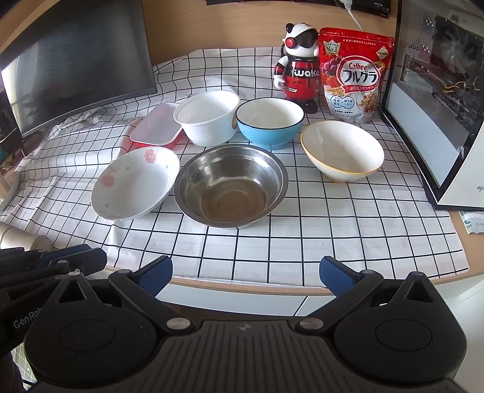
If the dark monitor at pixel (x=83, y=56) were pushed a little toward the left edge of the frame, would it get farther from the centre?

Yes.

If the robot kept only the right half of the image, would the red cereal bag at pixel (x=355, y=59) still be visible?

Yes.

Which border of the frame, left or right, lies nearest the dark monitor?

Left.

